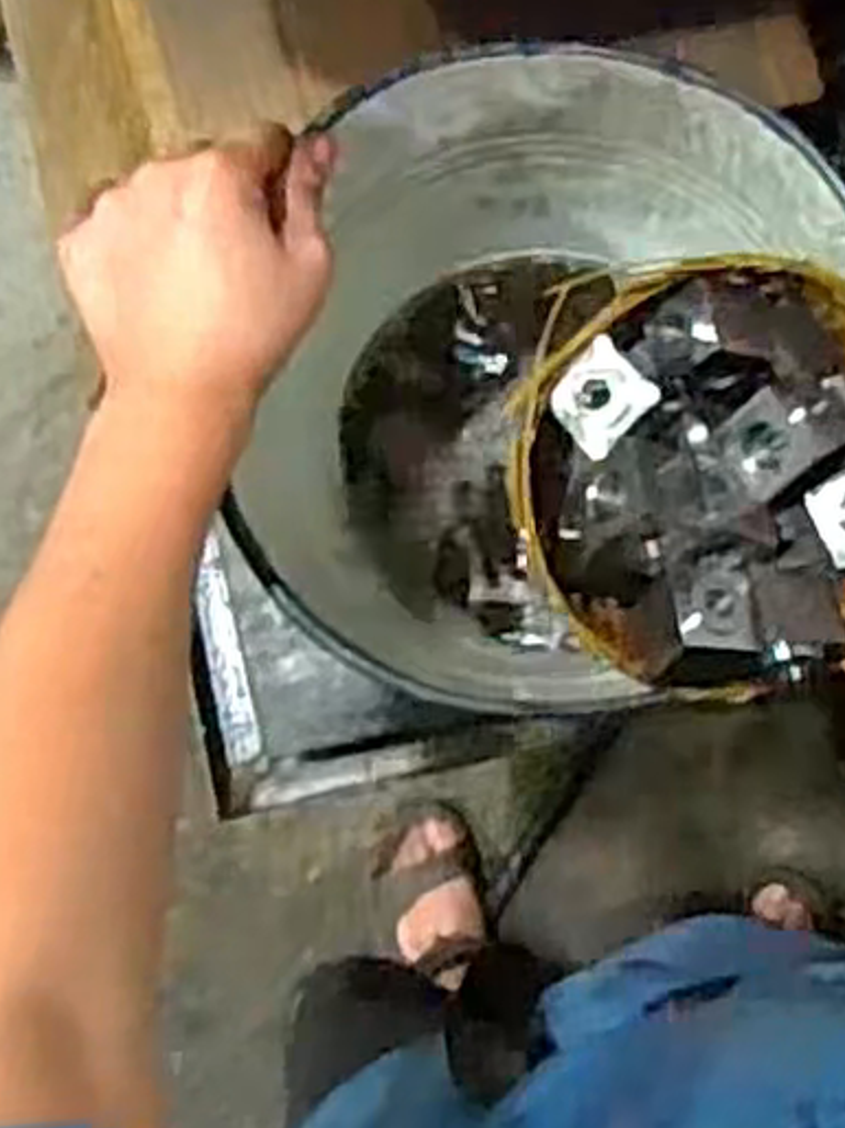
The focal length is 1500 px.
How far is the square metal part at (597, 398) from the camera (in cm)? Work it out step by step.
Edge pixels: (634, 363), (564, 435)
True span: about 3.0 cm
Apparent span = sqrt((634 - 564)^2 + (435 - 363)^2) = 100 px
Depth = focal length * true span / apparent span = 1500 * 3.0 / 100 = 45.0 cm
